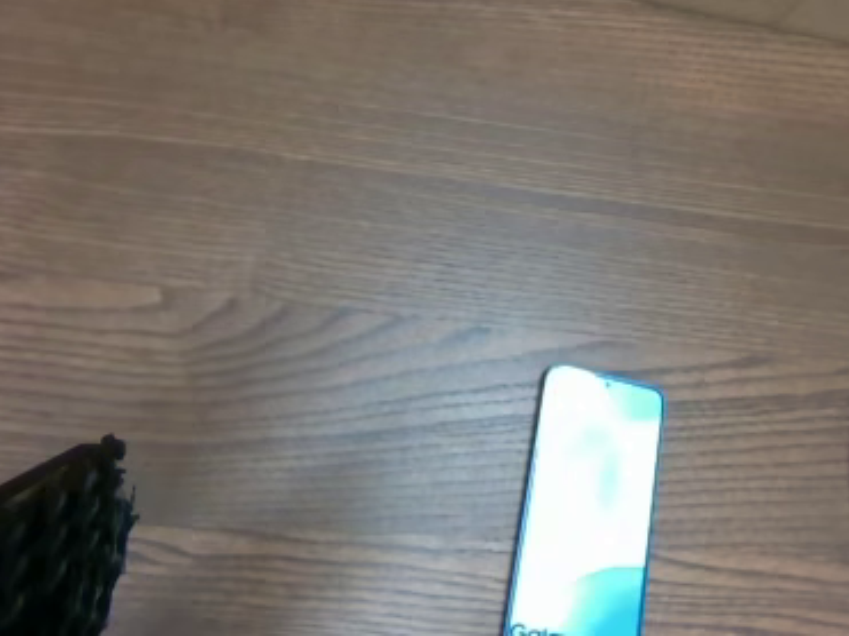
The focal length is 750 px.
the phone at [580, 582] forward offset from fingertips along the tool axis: 20.9 cm.
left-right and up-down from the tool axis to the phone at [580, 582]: Right 5.1 cm; down 28.3 cm.
